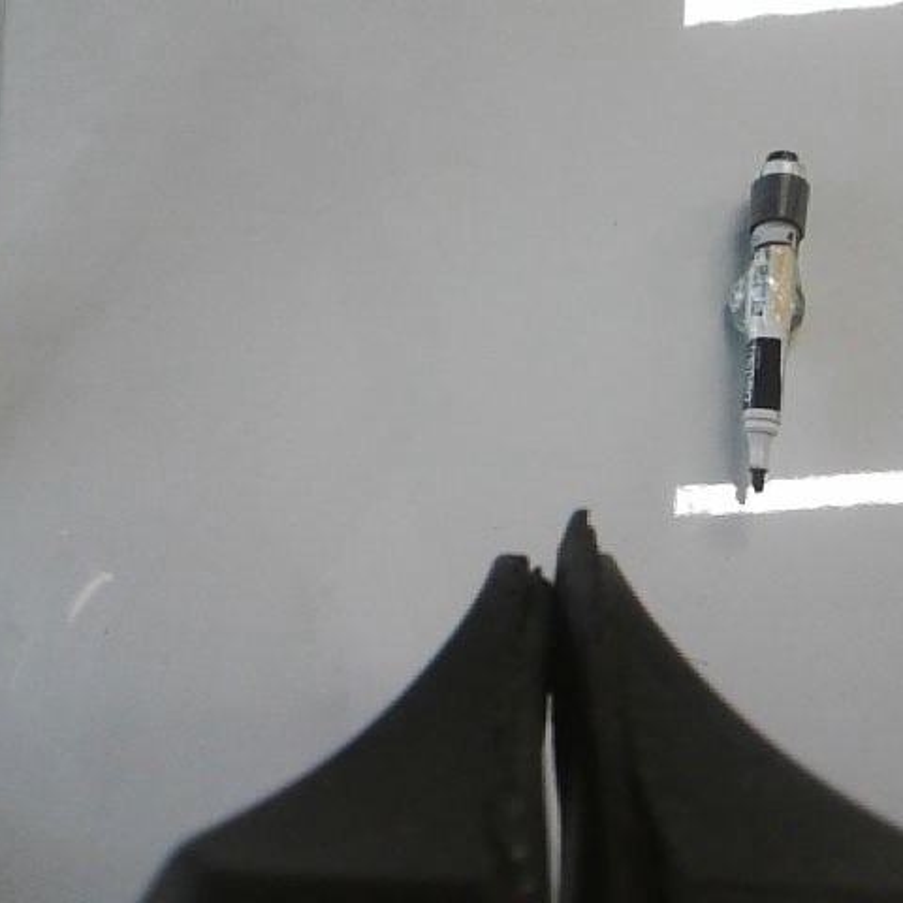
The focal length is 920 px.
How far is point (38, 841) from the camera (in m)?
0.364
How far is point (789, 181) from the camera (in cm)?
35.5
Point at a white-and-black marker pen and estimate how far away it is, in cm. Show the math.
Pixel: (768, 296)
Edge pixels: (743, 424), (796, 154)
Size in the image = sqrt((796 - 743)**2 + (424 - 154)**2) = 275 px
True size ~ 10.7 cm
Depth = focal length * true size / size in the image = 920 * 10.7 / 275 = 35.8 cm
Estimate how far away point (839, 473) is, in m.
0.366
